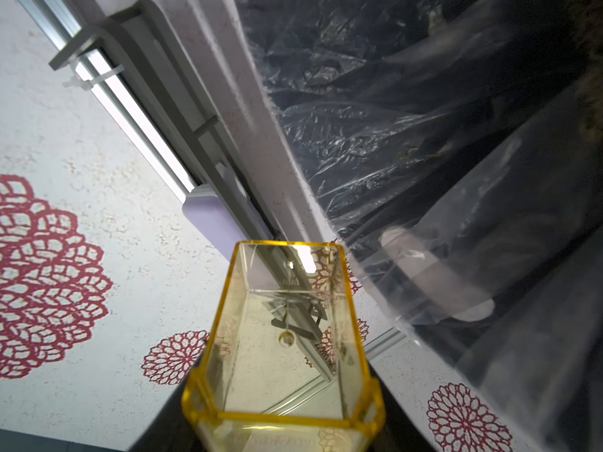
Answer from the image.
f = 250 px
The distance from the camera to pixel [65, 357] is 40 cm.
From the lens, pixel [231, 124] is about 33 cm away.
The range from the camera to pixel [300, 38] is 16 cm.
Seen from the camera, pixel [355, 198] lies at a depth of 20 cm.
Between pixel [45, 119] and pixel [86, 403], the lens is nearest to pixel [45, 119].
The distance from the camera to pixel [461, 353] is 13 cm.
